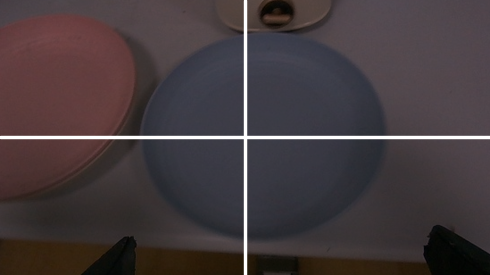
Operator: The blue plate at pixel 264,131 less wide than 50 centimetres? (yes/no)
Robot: yes
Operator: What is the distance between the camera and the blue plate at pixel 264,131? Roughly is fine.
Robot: 35 centimetres
